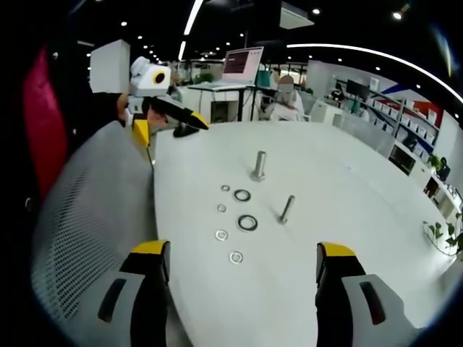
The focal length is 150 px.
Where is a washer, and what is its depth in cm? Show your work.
Pixel: (247, 218)
Endpoints: (237, 223), (257, 223)
Apparent size = 257 − 237 = 20 px
Physical size ≈ 3.4 cm
Depth = focal length × physical size ÷ apparent size = 150 × 3.4 ÷ 20 = 25.5 cm
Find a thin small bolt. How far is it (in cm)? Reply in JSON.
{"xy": [283, 218], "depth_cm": 24.8}
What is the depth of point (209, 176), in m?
0.339
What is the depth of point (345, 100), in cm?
281.6
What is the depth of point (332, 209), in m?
0.280
